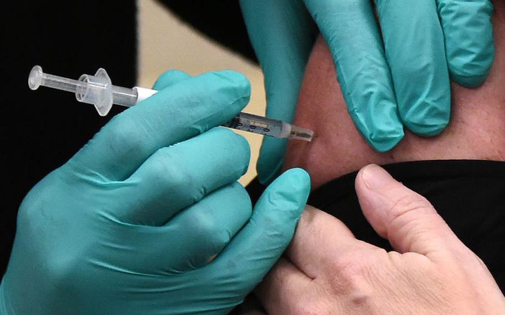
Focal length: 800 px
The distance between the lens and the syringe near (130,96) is 347 millimetres.
